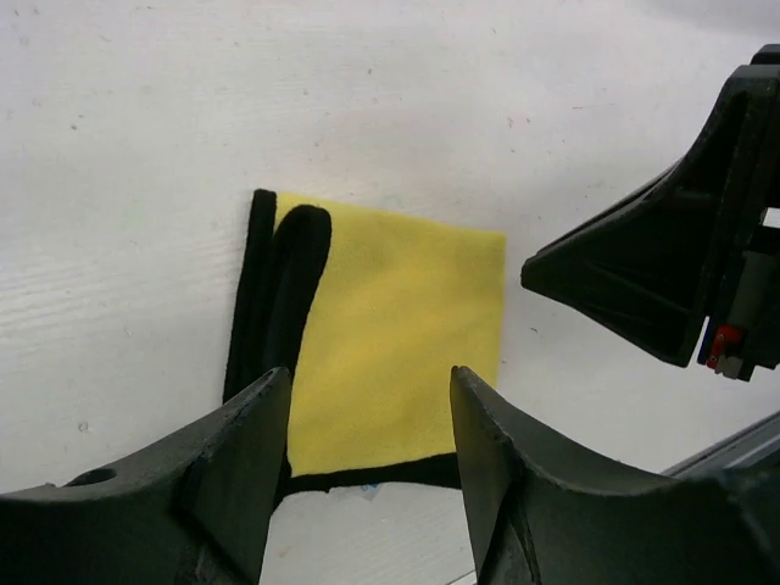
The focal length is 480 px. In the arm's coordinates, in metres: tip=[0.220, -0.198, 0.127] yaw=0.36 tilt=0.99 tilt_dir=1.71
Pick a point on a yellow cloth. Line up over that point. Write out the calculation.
Yellow cloth: at (407, 307)
Where the gripper would land: (311, 364)
Gap right in the image ~ 0.058 m
Gap up in the image ~ 0.034 m
Image right, in the arm's axes = (cos(yaw), sin(yaw)) = (cos(0.36), sin(0.36)) = (0.936, 0.352)
Image up, in the arm's axes = (-sin(yaw), cos(yaw)) = (-0.352, 0.936)
Move = gap right * image right + gap up * image up = 0.058 * (0.936, 0.352) + 0.034 * (-0.352, 0.936) = (0.042, 0.052) m
Goal = tip + move = (0.220, -0.198) + (0.042, 0.052) = (0.262, -0.146) m
Length of the move = sqrt(0.042**2 + 0.052**2) = 0.067 m
Lined up before the move (within 0.02 m)? 0.067 >= 0.02, so no
